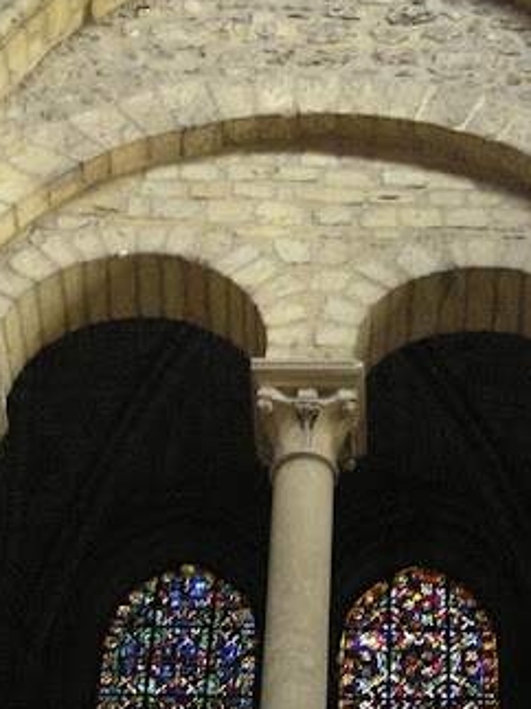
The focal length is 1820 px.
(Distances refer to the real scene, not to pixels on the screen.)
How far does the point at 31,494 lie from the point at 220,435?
136cm

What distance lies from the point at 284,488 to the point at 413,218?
177cm

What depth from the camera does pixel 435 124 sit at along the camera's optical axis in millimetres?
9266

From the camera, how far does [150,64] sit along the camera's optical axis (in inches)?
382

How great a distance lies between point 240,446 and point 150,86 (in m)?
3.90

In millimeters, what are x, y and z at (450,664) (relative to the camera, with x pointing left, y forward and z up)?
(-1151, 11414, -1913)

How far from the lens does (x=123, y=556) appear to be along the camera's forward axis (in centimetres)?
1231

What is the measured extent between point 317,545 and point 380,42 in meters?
3.28

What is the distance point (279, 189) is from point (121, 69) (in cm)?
119

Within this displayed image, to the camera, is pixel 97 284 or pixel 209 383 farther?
pixel 209 383

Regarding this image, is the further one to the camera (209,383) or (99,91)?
(209,383)

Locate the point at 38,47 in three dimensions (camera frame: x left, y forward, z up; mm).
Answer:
(1222, 9719, 1650)

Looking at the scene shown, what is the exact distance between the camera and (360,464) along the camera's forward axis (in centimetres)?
1282

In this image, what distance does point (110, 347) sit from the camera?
12563 millimetres

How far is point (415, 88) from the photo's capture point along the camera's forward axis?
31.1ft

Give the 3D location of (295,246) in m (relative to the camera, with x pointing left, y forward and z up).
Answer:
(-0.14, 8.87, 0.52)

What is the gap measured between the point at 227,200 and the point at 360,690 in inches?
139

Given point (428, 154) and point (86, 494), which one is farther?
point (86, 494)

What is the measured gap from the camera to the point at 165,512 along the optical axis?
12539 mm

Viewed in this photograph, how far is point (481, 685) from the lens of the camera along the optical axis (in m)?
11.4

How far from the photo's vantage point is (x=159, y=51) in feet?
32.1
